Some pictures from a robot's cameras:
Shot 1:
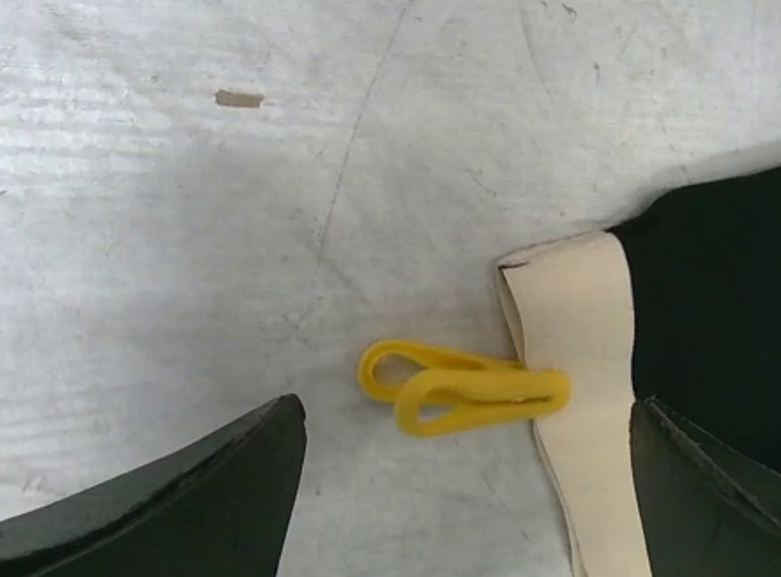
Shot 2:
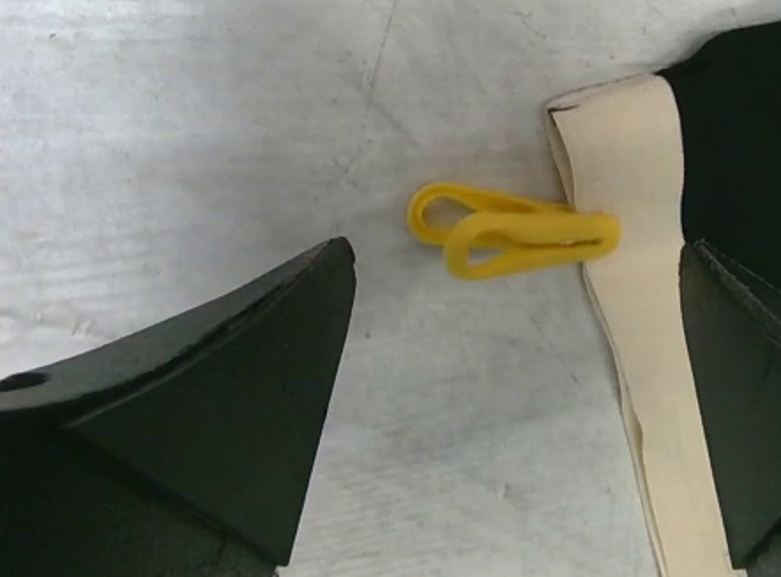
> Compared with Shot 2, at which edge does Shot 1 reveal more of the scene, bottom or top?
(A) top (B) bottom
A
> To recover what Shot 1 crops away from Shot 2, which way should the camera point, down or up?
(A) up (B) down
B
